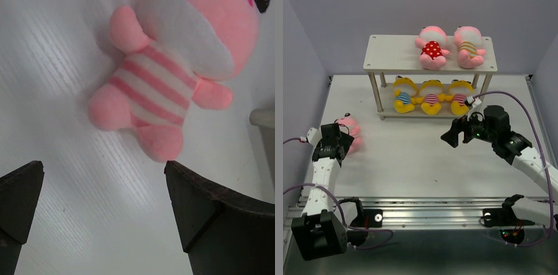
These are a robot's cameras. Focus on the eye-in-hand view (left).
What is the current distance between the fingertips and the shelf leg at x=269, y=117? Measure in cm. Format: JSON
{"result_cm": 26.2}
